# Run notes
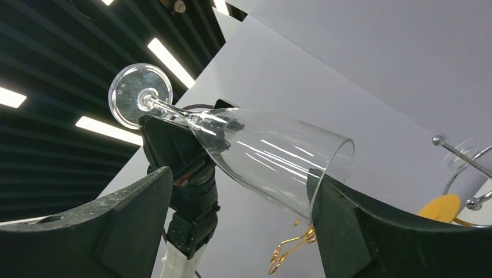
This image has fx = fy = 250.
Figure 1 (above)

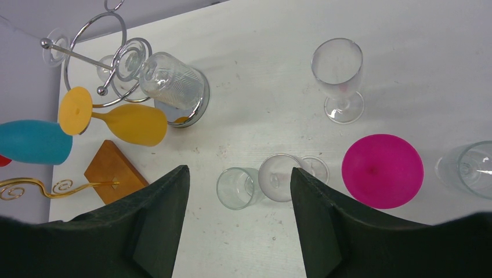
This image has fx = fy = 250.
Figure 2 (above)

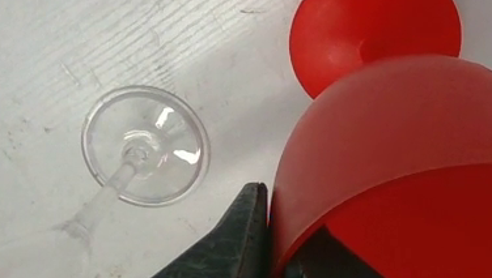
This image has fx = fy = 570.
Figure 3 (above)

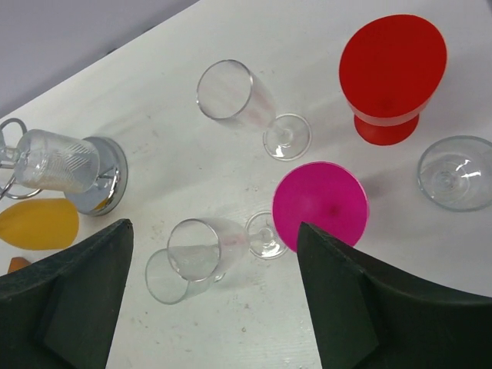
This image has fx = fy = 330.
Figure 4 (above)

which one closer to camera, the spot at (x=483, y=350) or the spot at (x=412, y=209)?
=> spot at (x=483, y=350)
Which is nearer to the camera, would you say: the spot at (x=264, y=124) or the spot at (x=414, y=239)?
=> spot at (x=264, y=124)
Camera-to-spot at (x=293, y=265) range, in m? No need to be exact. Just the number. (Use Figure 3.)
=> 0.09
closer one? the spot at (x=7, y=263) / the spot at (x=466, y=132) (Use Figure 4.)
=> spot at (x=466, y=132)
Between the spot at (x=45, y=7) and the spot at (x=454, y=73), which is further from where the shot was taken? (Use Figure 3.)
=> spot at (x=45, y=7)
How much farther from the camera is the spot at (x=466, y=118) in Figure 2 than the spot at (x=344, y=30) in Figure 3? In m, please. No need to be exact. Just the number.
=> 0.14
